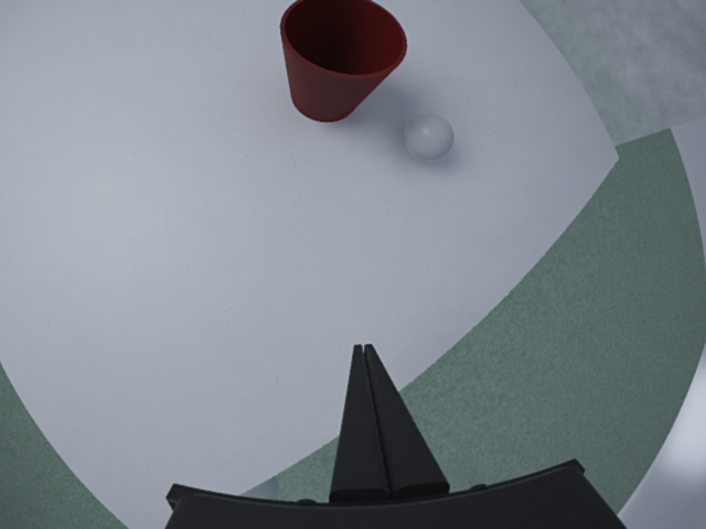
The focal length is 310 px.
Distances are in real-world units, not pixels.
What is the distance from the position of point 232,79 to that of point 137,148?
100 mm

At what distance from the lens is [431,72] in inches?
10.53

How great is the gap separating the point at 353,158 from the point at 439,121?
7.6 cm

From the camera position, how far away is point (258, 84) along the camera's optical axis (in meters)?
0.226

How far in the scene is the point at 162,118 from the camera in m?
0.205

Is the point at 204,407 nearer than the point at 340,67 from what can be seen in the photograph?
Yes

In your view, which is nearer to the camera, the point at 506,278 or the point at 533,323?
the point at 506,278

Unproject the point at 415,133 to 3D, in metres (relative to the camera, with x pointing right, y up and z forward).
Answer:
(0.049, 0.102, 0.224)

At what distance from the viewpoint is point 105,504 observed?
0.567 feet

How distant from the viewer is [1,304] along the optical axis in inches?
6.12

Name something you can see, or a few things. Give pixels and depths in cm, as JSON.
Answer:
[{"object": "cup", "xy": [338, 49], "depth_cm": 21.3}]

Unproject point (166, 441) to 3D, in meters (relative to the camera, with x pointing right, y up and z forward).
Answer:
(-0.158, -0.151, 0.199)

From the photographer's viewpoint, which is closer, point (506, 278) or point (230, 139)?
point (230, 139)

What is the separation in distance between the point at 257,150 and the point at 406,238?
0.141 m

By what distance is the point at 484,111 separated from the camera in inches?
11.08

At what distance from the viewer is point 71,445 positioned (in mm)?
170

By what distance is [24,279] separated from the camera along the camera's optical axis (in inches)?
6.56

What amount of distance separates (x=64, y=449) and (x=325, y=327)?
0.300m
